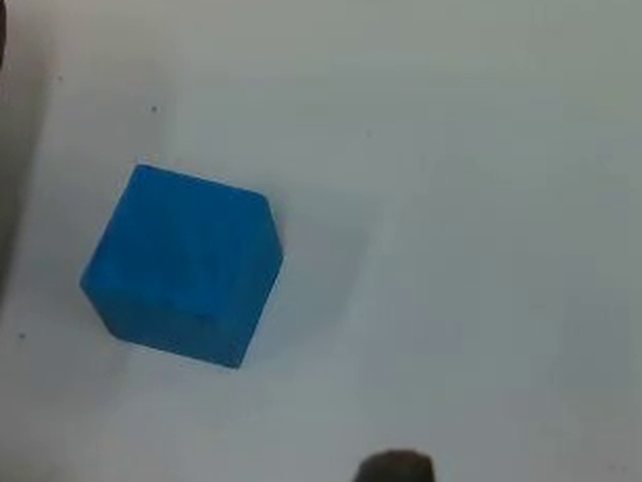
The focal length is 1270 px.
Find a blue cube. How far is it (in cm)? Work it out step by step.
Location: (184, 263)
Endpoints: (99, 242), (271, 288)
Apparent size = √((271 - 99)² + (288 - 242)²) = 178 px
Actual size ≈ 6.5 cm
Depth = focal length · actual size / apparent size = 1270 · 6.5 / 178 = 46.4 cm
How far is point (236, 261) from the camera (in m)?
0.433
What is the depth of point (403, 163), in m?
0.509
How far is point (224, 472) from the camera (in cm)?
44.4
